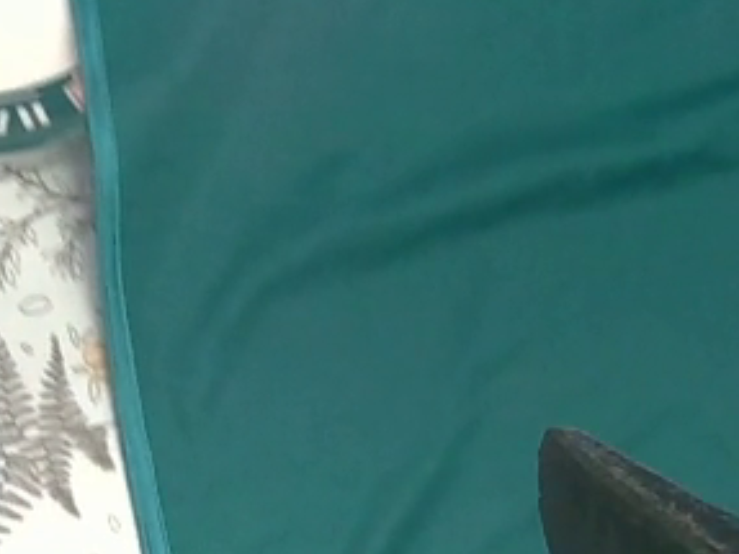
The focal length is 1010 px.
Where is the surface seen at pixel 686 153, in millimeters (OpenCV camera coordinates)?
(128, -50, 427)

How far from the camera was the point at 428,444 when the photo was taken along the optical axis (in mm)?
367

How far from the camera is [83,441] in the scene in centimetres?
33.3

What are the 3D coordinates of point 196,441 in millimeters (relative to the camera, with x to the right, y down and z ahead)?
(-60, 57, 342)

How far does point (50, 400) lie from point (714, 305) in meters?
0.260

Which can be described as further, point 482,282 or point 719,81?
point 719,81

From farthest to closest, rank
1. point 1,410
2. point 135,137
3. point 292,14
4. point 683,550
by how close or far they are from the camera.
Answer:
point 292,14 > point 135,137 > point 1,410 > point 683,550

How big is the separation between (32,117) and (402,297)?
14.7 centimetres

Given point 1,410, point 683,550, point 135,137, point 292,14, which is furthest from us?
point 292,14

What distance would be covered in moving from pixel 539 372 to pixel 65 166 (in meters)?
0.190

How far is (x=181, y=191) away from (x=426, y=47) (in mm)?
115

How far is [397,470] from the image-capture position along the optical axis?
1.184 feet

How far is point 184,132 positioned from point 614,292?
0.580ft

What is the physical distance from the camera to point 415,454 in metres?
0.364

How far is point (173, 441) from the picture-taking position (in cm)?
34.0

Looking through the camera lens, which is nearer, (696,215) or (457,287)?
(457,287)

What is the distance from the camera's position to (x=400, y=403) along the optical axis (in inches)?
14.45

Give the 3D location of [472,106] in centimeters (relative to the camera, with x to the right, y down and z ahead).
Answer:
(3.9, -6.6, 40.2)

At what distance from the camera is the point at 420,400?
370mm

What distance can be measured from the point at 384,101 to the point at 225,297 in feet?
0.324

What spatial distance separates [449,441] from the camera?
369 mm

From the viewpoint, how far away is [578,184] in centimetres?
40.9
